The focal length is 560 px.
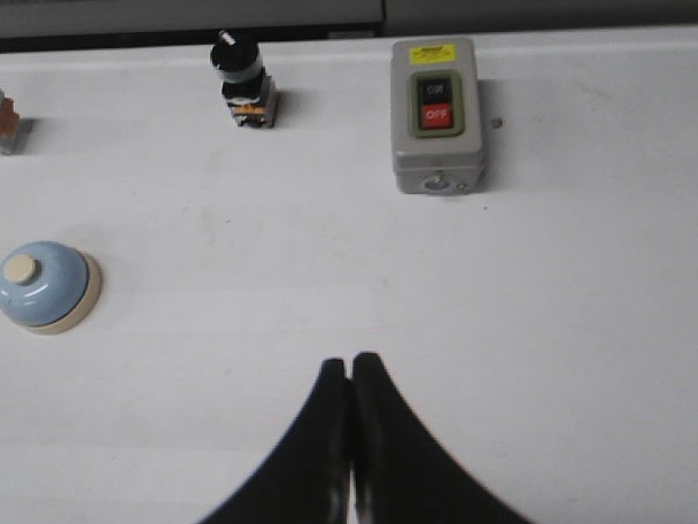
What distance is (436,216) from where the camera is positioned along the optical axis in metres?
0.390

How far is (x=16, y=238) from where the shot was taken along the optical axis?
1.374ft

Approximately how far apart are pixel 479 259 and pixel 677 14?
0.855ft

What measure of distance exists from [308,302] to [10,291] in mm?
187

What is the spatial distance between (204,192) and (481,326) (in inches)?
8.67

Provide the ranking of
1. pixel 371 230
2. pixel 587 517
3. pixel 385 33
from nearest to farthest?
pixel 587 517
pixel 371 230
pixel 385 33

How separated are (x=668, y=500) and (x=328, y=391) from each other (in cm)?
28.9

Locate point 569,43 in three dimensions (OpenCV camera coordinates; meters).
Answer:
(0.172, -0.170, 0.440)

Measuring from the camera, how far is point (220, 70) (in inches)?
15.12

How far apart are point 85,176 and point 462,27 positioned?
321 millimetres

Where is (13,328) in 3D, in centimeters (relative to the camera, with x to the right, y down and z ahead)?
(-22.8, 4.5, 38.9)

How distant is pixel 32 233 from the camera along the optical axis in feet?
1.373

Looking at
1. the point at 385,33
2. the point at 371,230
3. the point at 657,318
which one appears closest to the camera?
the point at 657,318

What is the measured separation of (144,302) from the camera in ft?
1.267

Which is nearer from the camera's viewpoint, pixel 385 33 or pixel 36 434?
pixel 36 434

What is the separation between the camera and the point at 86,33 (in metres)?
0.491

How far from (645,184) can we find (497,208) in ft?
0.323

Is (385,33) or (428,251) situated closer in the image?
(428,251)

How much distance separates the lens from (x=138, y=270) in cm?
39.7

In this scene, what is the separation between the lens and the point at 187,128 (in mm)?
445

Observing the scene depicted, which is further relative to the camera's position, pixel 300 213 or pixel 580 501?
pixel 300 213

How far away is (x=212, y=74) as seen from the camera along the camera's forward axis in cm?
46.7

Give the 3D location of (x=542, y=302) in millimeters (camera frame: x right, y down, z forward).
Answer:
(121, 25, 356)
